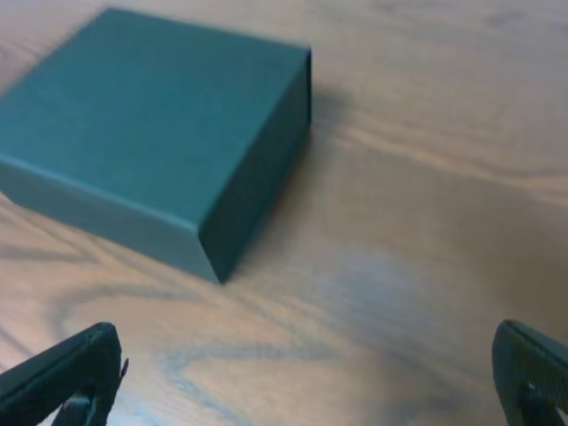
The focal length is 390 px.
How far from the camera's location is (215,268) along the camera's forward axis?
0.26m

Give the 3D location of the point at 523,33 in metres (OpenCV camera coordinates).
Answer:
(0.282, -0.211, 0.434)

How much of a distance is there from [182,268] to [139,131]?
0.10 m

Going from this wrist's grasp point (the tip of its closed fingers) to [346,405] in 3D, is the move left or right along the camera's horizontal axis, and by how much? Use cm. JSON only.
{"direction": "right", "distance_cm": 3.5}

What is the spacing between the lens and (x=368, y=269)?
0.28 metres

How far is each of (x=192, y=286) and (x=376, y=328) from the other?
13.6 centimetres

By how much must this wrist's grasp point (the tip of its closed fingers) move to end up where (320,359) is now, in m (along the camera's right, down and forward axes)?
(0.020, 0.062, 0.158)

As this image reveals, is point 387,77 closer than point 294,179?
No

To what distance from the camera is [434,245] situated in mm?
292

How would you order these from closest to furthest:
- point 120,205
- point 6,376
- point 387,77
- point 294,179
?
point 6,376, point 120,205, point 294,179, point 387,77

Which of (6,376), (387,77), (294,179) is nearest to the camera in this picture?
(6,376)

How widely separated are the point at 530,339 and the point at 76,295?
295 millimetres

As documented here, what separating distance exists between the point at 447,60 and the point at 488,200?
188 mm

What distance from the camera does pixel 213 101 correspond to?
0.892 ft

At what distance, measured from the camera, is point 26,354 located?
0.876ft

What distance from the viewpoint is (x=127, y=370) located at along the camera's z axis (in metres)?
0.26

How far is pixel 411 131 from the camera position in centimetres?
35.8

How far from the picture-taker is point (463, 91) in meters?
0.39

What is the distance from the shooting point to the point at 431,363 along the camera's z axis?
0.25 meters

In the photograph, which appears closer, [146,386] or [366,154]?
[146,386]

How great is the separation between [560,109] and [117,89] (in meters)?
0.40

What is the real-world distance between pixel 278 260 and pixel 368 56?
0.881 feet

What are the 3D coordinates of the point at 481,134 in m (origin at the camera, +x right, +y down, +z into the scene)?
(0.186, -0.074, 0.352)

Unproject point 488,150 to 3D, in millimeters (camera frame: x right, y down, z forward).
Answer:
(187, -57, 340)

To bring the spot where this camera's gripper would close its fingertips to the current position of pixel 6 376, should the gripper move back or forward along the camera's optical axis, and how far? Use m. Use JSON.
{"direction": "back", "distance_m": 0.026}

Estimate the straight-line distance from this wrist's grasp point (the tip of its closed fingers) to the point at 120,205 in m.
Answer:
0.18

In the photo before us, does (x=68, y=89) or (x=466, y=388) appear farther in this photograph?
(x=68, y=89)
